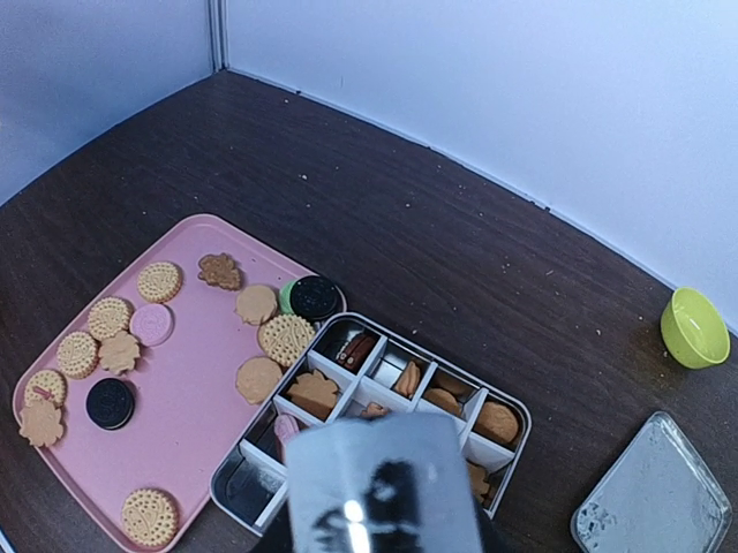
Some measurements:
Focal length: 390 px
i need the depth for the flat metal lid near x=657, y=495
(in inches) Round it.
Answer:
11 in, roughly.
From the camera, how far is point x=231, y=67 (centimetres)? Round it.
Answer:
About 71 cm.
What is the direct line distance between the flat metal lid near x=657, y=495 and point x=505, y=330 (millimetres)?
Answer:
It's about 253 mm.
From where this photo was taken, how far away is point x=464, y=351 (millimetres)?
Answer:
368 mm or so.
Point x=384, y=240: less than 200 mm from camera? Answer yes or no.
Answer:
no
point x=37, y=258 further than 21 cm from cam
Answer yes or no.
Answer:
yes
